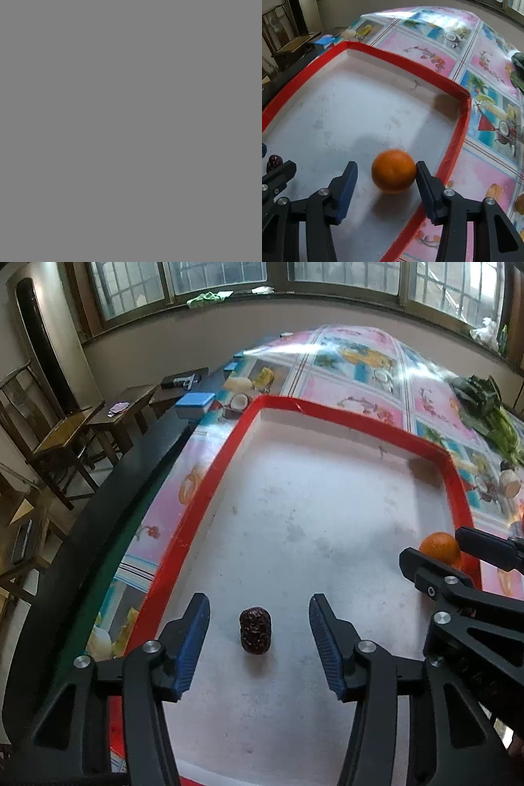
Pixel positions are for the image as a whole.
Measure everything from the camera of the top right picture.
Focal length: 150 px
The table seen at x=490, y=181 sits 0.116 metres from the camera.
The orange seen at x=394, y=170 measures 0.034 metres across.
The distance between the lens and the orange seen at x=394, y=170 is 0.098 metres.
